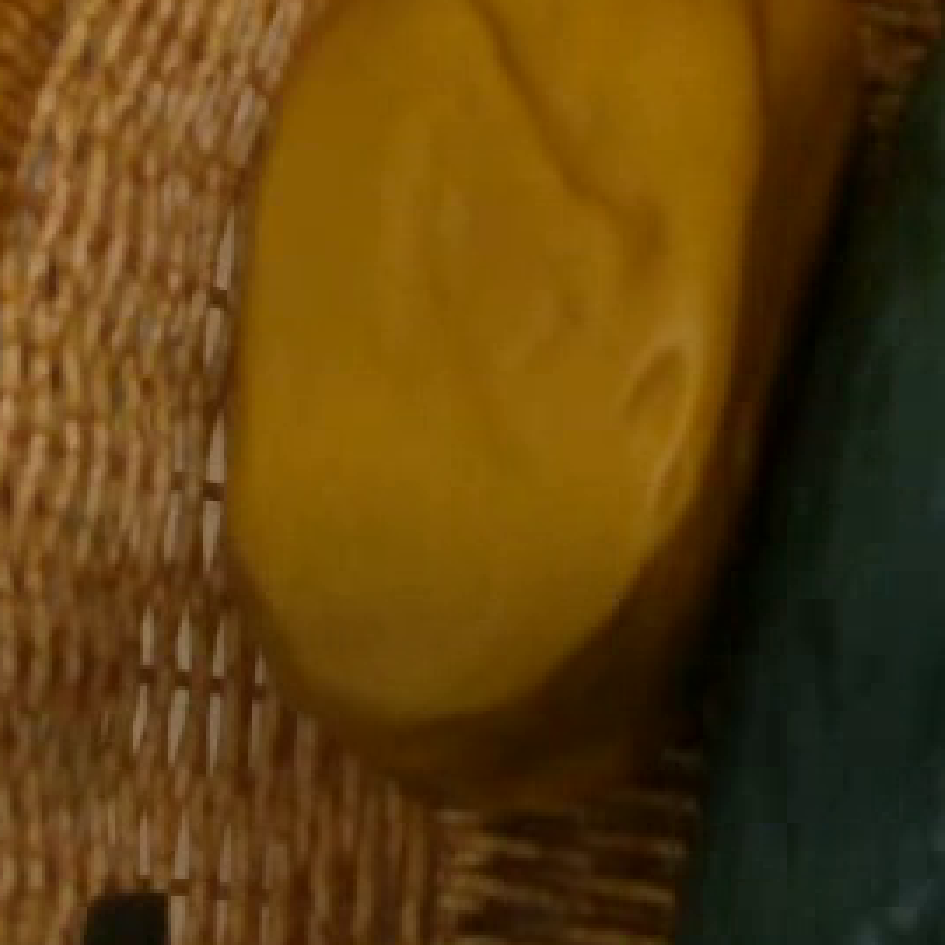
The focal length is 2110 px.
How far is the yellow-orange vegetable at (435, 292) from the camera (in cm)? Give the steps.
True size ≈ 5.0 cm
Edges: (241, 235), (768, 392)
Size in the image = √((768 − 241)² + (392 − 235)²) = 550 px
Depth = focal length × true size / size in the image = 2110 × 5.0 / 550 = 19.2 cm
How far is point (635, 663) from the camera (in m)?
0.191
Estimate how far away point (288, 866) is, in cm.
23.9
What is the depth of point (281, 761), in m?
0.239
